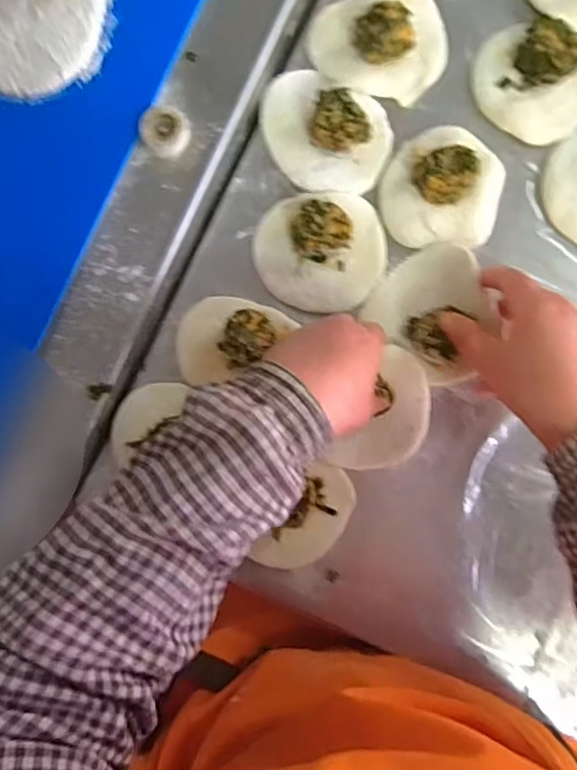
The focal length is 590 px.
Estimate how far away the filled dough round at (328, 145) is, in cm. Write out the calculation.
Edges: (260, 132), (392, 132)
True size ≈ 9.6 cm
Size in pixels = 392 - 260 = 132 px
Depth = focal length * true size / size in pixels = 590 * 9.6 / 132 = 42.9 cm
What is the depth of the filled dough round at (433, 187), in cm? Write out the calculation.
Edges: (377, 186), (503, 186)
True size ≈ 9.3 cm
Size in pixels = 503 - 377 = 126 px
Depth = focal length * true size / size in pixels = 590 * 9.3 / 126 = 43.5 cm
